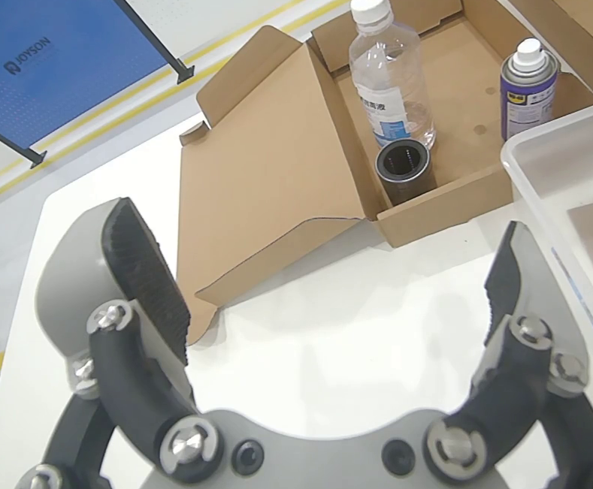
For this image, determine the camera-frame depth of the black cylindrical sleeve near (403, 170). About 33.6 centimetres.
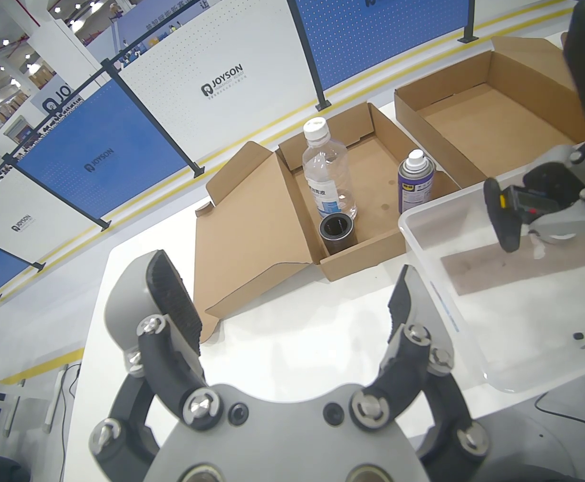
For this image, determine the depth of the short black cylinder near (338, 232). About 35.4 centimetres.
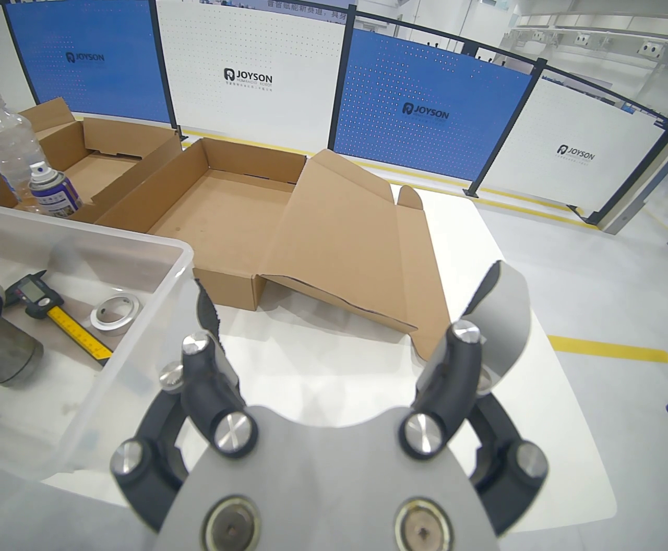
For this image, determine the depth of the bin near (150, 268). About 26.8 centimetres.
